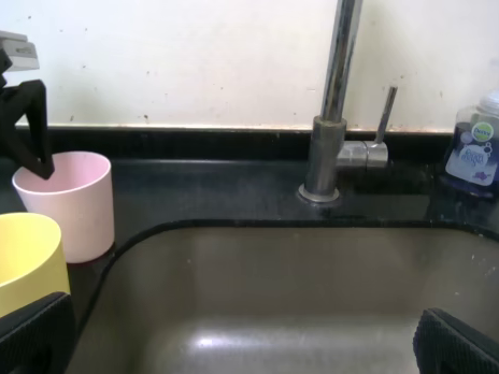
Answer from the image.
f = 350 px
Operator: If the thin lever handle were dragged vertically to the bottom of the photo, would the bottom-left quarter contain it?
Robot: no
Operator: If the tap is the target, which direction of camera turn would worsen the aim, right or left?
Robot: left
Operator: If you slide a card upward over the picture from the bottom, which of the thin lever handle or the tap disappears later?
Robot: the thin lever handle
